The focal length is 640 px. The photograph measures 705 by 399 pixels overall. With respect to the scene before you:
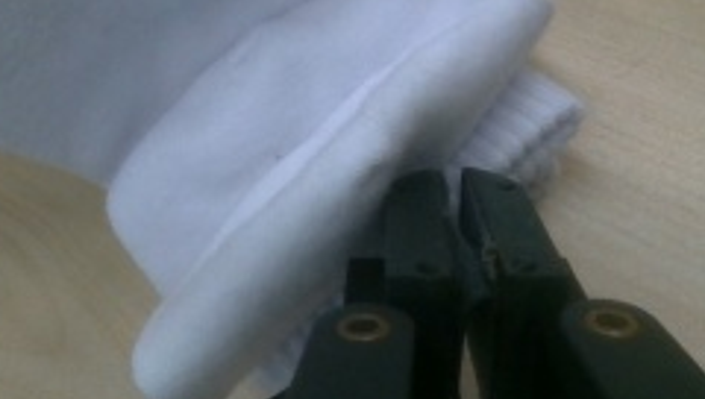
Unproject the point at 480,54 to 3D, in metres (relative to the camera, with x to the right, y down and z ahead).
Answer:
(0.018, -0.021, 0.089)

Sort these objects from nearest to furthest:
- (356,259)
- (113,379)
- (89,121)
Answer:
(356,259) < (89,121) < (113,379)

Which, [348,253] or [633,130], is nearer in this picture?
[348,253]

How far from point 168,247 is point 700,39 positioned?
10.3cm

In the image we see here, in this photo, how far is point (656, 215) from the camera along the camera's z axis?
0.371 ft

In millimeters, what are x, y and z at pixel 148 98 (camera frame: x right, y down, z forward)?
(-30, -15, 96)

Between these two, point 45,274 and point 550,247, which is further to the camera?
point 45,274

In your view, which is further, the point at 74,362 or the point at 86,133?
the point at 74,362

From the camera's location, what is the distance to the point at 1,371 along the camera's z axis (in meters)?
0.157

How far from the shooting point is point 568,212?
0.119 metres

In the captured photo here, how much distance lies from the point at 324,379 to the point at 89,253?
111mm

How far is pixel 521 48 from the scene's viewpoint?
93 millimetres

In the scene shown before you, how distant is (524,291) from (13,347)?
0.134 metres

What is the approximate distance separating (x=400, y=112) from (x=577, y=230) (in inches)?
1.98

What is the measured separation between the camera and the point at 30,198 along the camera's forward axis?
165 mm

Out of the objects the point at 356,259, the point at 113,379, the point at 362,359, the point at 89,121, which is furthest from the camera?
the point at 113,379

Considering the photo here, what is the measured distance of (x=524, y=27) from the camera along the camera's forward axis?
0.300 ft

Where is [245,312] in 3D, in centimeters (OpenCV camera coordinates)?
(-1.4, 1.5, 8.7)

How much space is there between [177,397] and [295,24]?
0.186 ft

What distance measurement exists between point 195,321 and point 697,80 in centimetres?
9.8

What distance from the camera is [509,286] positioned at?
2.73 inches

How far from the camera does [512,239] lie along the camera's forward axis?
0.076 m

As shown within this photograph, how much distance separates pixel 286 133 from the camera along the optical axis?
3.76 inches
